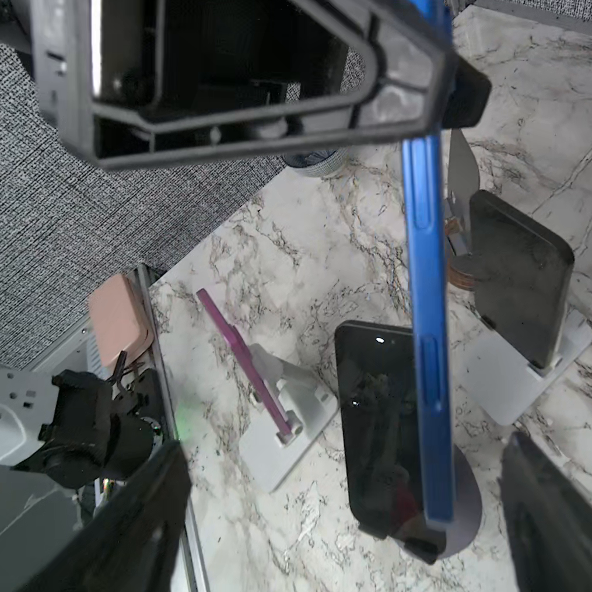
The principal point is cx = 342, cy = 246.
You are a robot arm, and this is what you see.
The phone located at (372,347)'s position minus the fingertip position, in camera axes x right, y down, z forward, units of cm: what is it?
Answer: (2.8, 1.4, 15.6)
